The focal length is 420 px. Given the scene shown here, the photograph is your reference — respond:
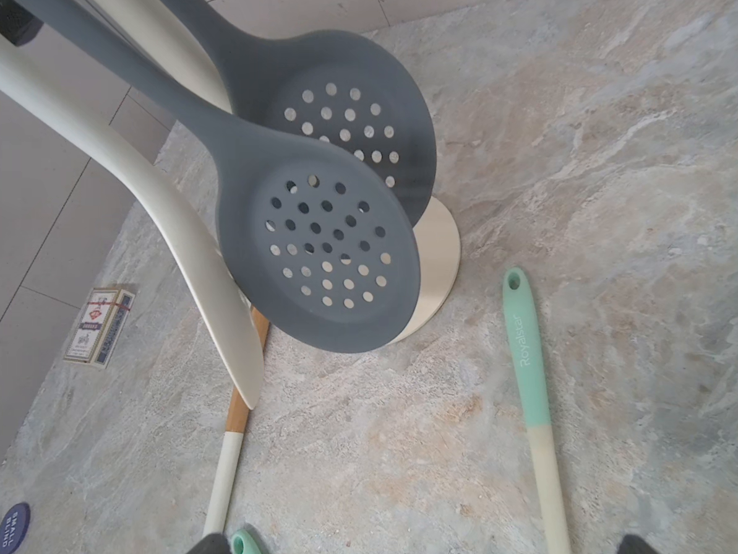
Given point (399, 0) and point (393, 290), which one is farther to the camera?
point (399, 0)

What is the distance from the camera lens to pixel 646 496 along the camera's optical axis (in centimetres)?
20.6

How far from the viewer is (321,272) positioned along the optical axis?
212 millimetres

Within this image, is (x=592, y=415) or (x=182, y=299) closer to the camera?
(x=592, y=415)

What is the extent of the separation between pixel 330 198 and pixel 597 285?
0.637ft

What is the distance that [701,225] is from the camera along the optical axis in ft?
0.82

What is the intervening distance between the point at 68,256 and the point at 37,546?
376mm

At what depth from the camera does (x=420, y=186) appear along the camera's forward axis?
0.24m

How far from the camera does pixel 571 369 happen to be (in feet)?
0.84

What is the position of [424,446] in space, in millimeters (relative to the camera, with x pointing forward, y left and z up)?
(286, -40, -114)

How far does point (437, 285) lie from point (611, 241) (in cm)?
13.2

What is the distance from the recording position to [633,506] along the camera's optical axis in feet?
0.68

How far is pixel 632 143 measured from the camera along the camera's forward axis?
0.980 ft

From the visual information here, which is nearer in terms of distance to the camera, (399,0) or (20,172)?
(399,0)

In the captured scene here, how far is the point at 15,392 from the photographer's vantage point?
2.087 ft

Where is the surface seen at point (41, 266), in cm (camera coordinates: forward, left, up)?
(65.7, 45.8, 1.0)

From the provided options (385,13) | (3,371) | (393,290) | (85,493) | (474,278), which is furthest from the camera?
(3,371)

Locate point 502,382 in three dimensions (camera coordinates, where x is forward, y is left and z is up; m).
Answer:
(0.276, -0.093, -0.069)

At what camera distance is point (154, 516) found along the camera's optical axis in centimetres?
39.0

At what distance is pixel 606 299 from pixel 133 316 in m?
0.53

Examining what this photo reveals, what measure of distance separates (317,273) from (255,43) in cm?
10.2

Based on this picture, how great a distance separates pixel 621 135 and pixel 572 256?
0.330 ft

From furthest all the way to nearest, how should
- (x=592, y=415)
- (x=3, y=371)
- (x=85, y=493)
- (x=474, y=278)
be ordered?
(x=3, y=371)
(x=85, y=493)
(x=474, y=278)
(x=592, y=415)
